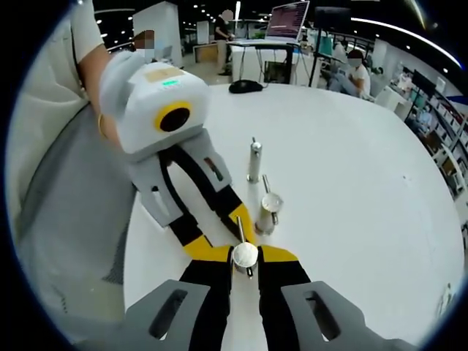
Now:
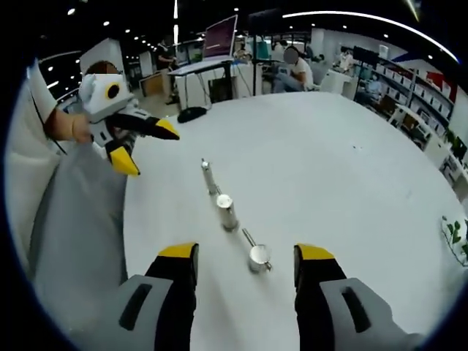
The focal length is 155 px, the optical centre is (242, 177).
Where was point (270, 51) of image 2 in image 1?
[332, 49]
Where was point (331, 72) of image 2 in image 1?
[388, 89]
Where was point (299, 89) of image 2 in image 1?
[355, 96]
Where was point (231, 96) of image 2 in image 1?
[288, 81]
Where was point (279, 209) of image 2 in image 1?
[321, 223]
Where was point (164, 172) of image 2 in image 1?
hidden
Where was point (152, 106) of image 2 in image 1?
[203, 72]
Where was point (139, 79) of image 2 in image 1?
[193, 45]
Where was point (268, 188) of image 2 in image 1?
[315, 193]
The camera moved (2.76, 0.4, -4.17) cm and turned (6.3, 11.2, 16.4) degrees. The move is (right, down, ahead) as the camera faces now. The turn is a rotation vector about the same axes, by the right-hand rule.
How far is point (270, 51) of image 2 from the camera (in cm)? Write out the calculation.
In image 1: (332, 49)
Lens distortion: too large to triangulate
Depth: about 140.2 cm
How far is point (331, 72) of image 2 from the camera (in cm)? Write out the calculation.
In image 1: (388, 89)
Lens distortion: too large to triangulate
Depth: about 232.6 cm
